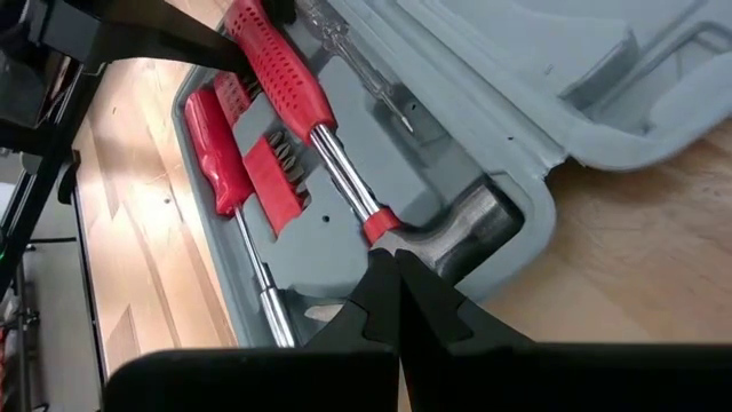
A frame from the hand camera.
<question>The spot at pixel [84, 371] and the spot at pixel [191, 53]: which of them is farther from the lens?</question>
<answer>The spot at pixel [84, 371]</answer>
